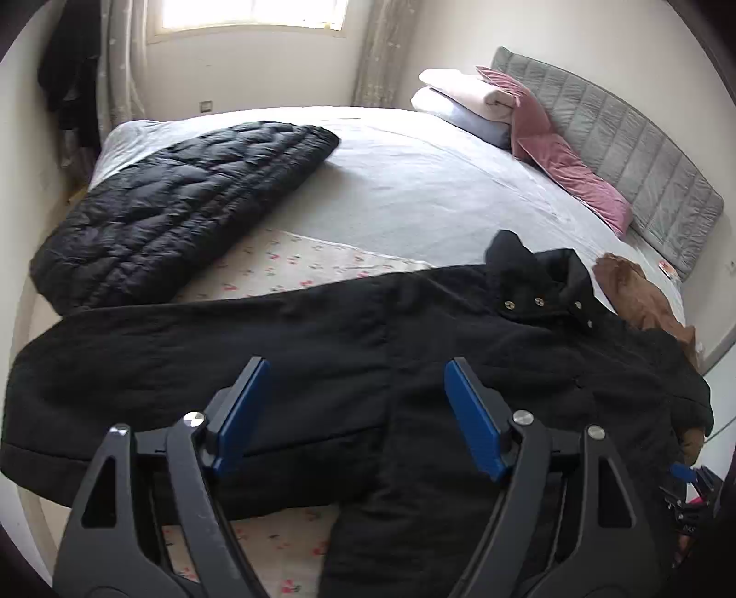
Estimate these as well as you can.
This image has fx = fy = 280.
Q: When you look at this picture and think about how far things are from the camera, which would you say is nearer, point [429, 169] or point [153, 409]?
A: Point [153, 409].
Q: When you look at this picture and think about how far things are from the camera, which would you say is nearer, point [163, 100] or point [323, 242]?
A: Point [323, 242].
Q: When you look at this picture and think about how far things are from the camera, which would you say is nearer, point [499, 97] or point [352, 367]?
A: Point [352, 367].
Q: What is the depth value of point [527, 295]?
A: About 31.4 cm.
